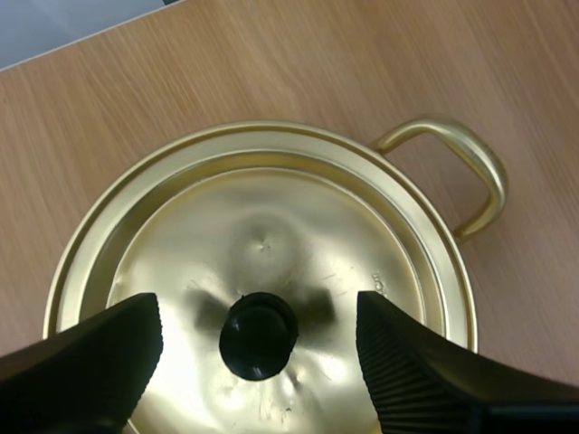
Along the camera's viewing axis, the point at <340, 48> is 227 mm out.
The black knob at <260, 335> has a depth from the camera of 108 mm.
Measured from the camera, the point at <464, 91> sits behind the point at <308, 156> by 76 mm.
